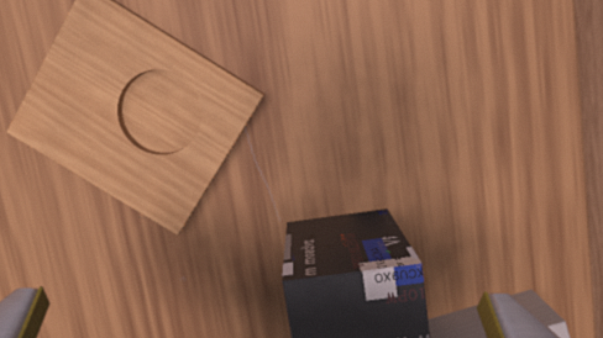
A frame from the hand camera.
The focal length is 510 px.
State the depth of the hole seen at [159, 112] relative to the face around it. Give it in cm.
about 0.7 cm
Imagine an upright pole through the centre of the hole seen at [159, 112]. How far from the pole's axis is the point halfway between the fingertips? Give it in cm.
about 6.6 cm
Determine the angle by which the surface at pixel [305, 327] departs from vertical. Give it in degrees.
about 90 degrees
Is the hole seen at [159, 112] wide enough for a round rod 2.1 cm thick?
yes
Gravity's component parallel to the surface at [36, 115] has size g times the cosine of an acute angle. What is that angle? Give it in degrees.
about 90 degrees
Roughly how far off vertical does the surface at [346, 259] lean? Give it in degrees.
about 0 degrees
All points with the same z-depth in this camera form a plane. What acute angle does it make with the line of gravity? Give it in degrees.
about 79 degrees
